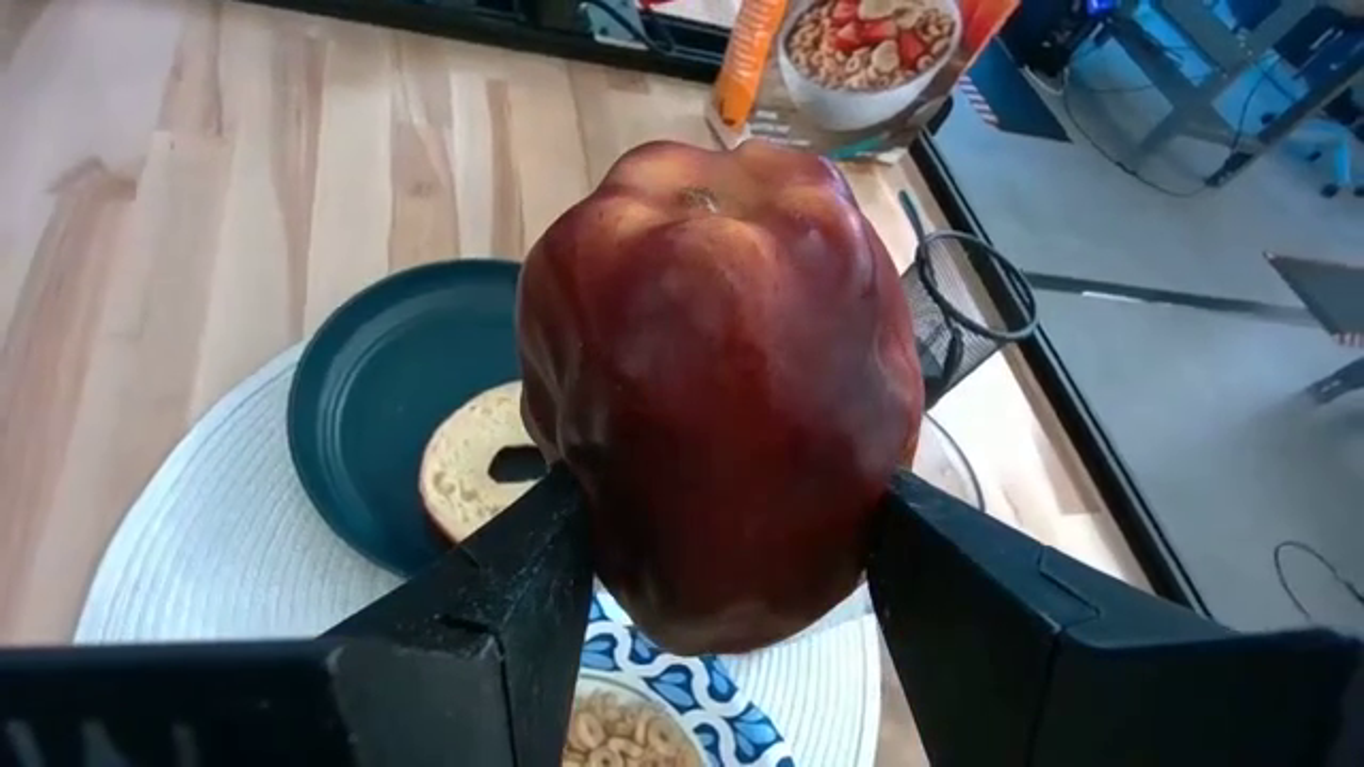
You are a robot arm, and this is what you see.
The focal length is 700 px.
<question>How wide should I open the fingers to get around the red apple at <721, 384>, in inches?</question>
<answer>2 in or so.</answer>
